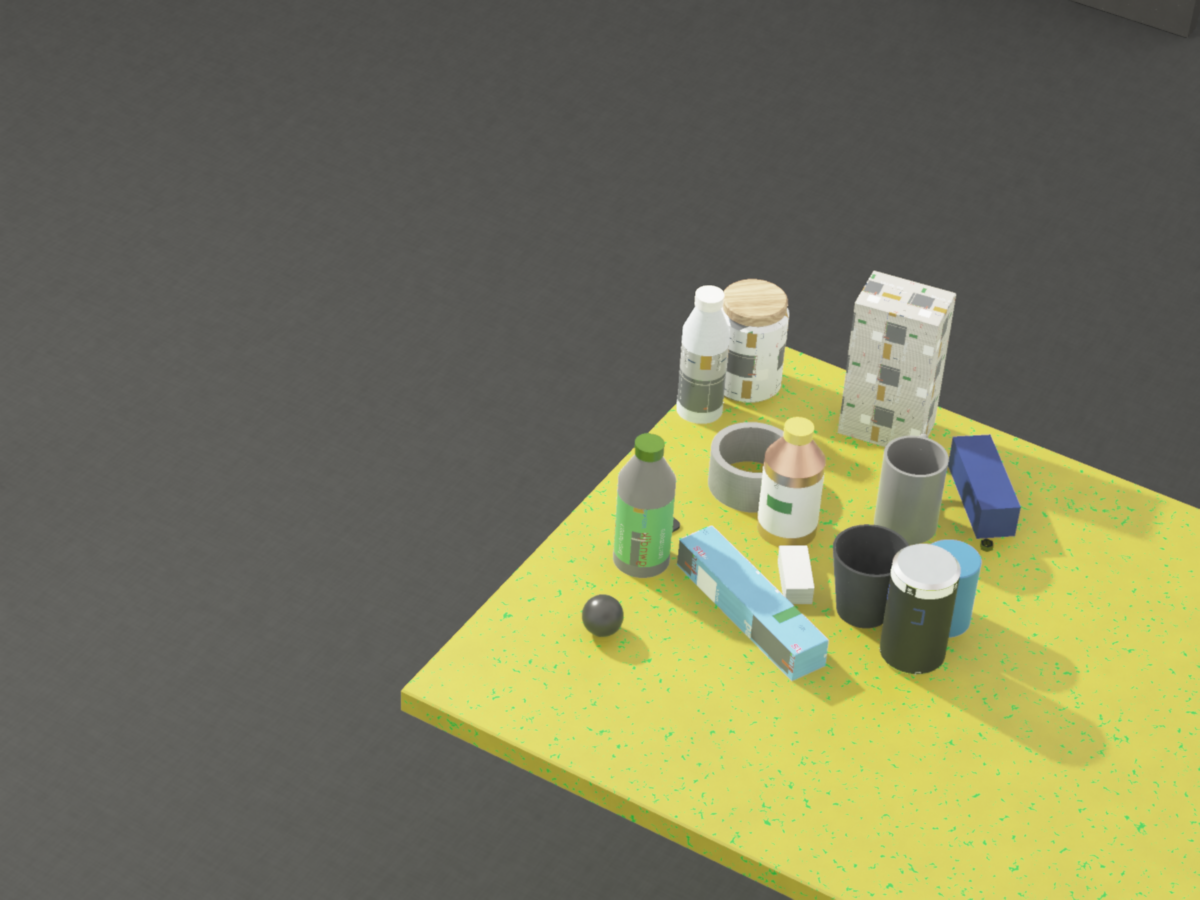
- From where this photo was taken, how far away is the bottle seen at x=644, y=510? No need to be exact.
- 262 centimeters
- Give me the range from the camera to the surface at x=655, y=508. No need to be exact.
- 262 centimeters
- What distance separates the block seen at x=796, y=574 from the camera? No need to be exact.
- 266 centimeters
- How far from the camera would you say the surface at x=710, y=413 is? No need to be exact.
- 287 centimeters
